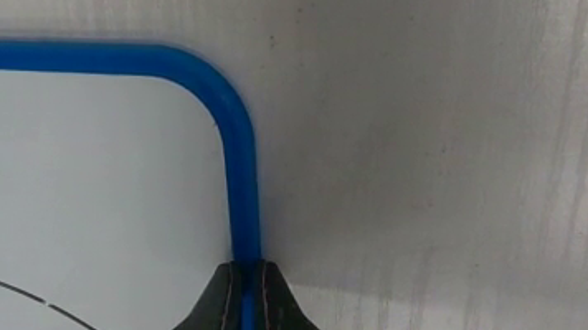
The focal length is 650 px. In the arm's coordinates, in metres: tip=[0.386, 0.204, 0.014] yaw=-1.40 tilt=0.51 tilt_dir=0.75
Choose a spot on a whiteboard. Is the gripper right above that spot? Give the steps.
Whiteboard: pixel (22, 170)
Going straight down, the gripper lands at: (253, 268)
Gap right in the image ≈ -0.060 m
Gap up in the image ≈ 0.018 m
Image right, in the arm's axes = (cos(yaw), sin(yaw)) = (cos(-1.40), sin(-1.40)) = (0.170, -0.985)
Image up, in the arm's axes = (-sin(yaw), cos(yaw)) = (0.985, 0.170)
Move = gap right * image right + gap up * image up = -0.060 * (0.170, -0.985) + 0.018 * (0.985, 0.170) = (0.008, 0.062) m
Target = tip + move = (0.386, 0.204) + (0.008, 0.062) = (0.394, 0.266) m
Length of the move = sqrt(0.008^2 + 0.062^2) = 0.063 m
Lined up (within 0.02 m)? 0.063 >= 0.02, so no
